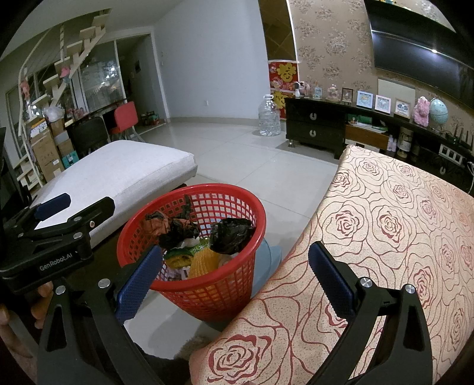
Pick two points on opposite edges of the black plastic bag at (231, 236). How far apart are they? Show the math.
Real span ≈ 4.6 cm
Endpoints: (231, 254), (233, 218)
Span in the image = √((233 − 231)² + (254 − 218)²) = 36 px
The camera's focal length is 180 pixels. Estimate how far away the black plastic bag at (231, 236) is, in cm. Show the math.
Depth = focal length × real span ÷ span in the image = 180 × 4.6 ÷ 36 = 23.0 cm
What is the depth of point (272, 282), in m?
0.217
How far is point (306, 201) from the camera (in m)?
0.943
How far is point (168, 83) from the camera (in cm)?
281.3
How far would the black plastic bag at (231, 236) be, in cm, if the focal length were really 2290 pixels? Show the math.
Depth = focal length × real span ÷ span in the image = 2290 × 4.6 ÷ 36 = 292.6 cm
